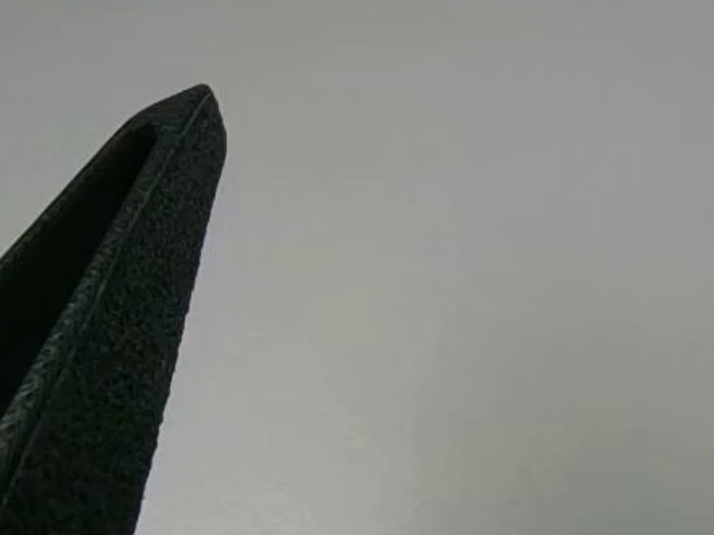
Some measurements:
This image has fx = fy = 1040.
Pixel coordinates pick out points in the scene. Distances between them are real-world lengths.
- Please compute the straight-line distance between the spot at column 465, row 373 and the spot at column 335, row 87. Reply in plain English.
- Between the spot at column 465, row 373 and the spot at column 335, row 87, the distance is 12.5cm.
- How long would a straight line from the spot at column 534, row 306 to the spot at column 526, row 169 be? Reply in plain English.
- As the crow flies, the spot at column 534, row 306 to the spot at column 526, row 169 is 5.2cm.
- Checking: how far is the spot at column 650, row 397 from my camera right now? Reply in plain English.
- The camera sees the spot at column 650, row 397 at a depth of 24.7cm.
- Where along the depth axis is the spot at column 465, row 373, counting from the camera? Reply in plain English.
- The spot at column 465, row 373 appears at a camera distance of 26.2cm.
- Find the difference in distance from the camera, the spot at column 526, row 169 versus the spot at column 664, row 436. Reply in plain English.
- The spot at column 526, row 169 is more remote from the camera than the spot at column 664, row 436 by 6.6cm.
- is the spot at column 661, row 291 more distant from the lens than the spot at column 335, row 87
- nope
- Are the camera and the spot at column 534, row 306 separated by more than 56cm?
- nope
